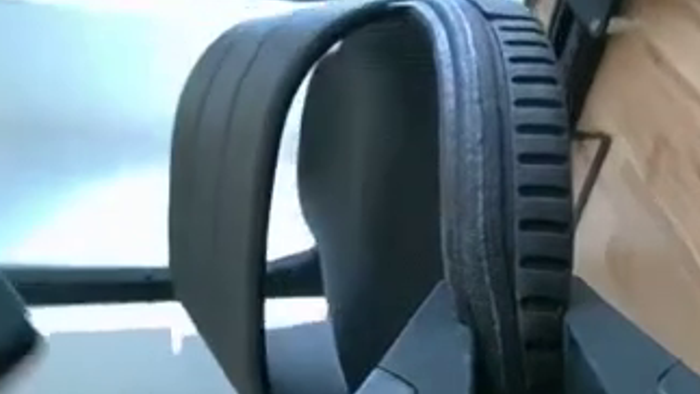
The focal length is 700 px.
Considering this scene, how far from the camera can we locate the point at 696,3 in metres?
0.439

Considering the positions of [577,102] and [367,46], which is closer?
[367,46]

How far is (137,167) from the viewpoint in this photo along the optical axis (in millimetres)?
3418

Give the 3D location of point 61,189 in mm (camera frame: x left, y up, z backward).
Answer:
(1299, 37, -3412)

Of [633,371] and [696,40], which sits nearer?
[633,371]

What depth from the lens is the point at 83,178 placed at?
11.186ft

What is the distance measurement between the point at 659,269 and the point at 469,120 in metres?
0.440

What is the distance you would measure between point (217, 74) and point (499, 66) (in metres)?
0.083

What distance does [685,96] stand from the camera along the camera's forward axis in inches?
17.76

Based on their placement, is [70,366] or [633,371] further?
[70,366]

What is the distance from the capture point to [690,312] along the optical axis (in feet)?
1.470

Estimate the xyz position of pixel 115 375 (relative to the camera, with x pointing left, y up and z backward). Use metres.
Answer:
(0.994, -0.771, -3.195)

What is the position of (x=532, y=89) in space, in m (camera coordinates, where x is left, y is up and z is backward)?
(-0.028, 0.016, -0.104)

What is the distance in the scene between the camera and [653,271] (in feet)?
1.614

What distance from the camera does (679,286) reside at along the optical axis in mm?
462

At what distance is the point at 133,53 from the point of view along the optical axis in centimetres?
331.9

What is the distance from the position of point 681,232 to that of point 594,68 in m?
0.177

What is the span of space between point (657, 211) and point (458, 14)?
0.427 metres

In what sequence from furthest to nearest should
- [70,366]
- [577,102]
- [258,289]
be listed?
1. [70,366]
2. [577,102]
3. [258,289]

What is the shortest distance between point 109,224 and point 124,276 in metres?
2.906

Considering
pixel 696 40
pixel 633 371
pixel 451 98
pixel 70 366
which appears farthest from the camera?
pixel 70 366

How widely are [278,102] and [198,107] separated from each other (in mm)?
41

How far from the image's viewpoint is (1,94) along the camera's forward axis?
129.92 inches
